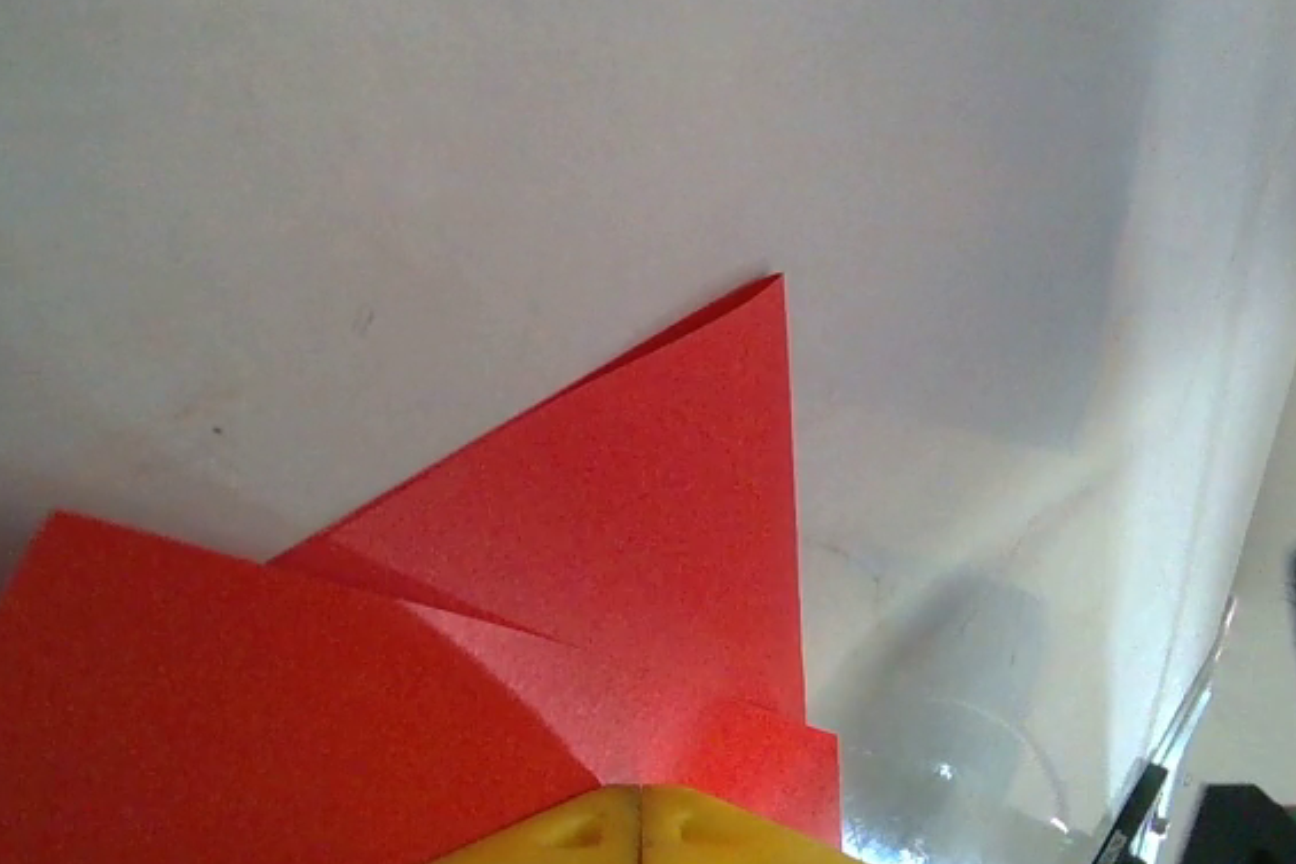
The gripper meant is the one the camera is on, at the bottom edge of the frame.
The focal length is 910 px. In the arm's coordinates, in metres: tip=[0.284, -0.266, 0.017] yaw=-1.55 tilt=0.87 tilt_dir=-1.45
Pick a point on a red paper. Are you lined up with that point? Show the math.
Red paper: pixel (189, 745)
Spot straight below the gripper: (620, 822)
Offset right in the picture ≈ -0.039 m
Offset up in the picture ≈ 0.032 m
Picture right, in the arm's axes = (cos(yaw), sin(yaw)) = (cos(-1.55), sin(-1.55)) = (0.021, -1.000)
Picture up, in the arm's axes = (-sin(yaw), cos(yaw)) = (1.000, 0.021)
Move = offset right × picture right + offset up × picture up = -0.039 × (0.021, -1.000) + 0.032 × (1.000, 0.021) = (0.031, 0.040) m
Goal = tip + move = (0.284, -0.266) + (0.031, 0.040) = (0.315, -0.226) m
Distance to move = √(0.031² + 0.040²) = 0.051 m
Lined up (within 0.02 m)? 0.051 ≥ 0.02, so no
